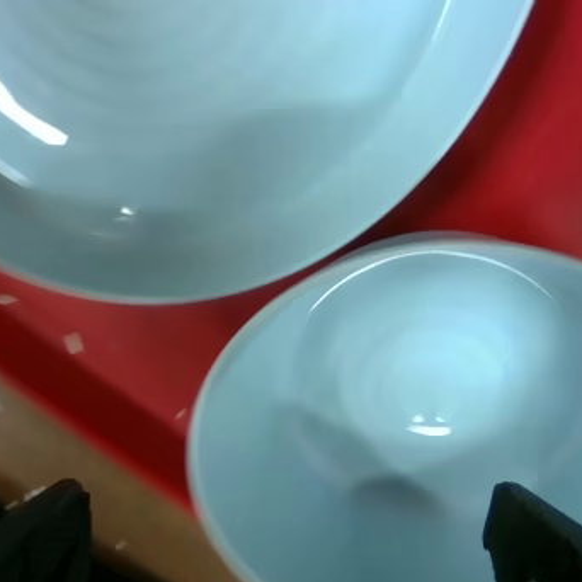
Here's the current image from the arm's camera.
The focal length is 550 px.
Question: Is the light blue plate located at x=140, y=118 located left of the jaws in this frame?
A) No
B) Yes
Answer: B)

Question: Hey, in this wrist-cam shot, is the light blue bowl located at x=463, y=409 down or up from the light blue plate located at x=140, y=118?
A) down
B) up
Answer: A)

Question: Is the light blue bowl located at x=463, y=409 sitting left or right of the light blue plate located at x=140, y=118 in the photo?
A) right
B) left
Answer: A)

